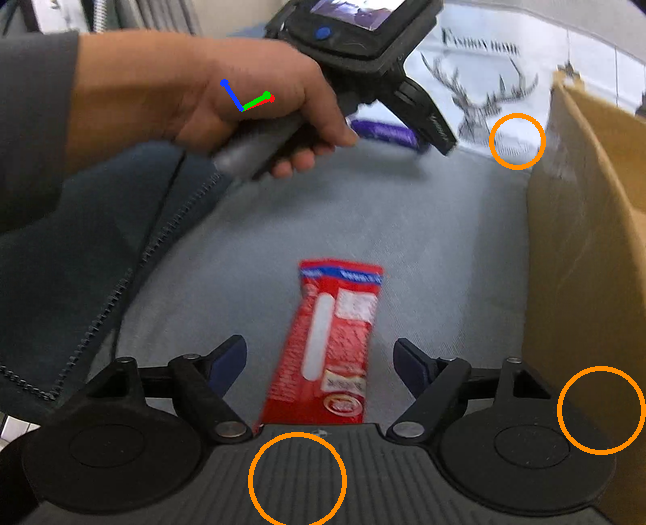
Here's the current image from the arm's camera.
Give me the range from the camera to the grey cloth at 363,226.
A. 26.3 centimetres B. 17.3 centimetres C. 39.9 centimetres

A

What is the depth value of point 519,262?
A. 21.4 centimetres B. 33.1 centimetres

A

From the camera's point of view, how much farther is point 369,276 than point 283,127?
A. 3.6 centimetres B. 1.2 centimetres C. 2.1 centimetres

A

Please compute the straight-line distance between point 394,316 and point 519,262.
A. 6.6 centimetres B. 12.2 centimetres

B

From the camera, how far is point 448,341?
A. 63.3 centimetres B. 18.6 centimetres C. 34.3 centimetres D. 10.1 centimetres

B

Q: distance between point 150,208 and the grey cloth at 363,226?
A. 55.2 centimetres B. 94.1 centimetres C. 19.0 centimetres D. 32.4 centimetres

C

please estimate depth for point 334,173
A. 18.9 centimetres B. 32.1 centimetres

B

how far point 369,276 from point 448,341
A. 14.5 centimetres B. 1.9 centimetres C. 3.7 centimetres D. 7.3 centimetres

D

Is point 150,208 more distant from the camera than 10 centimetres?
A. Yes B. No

A

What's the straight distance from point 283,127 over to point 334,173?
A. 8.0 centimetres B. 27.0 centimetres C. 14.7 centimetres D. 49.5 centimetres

C

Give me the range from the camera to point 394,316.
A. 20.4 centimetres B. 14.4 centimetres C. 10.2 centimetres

A

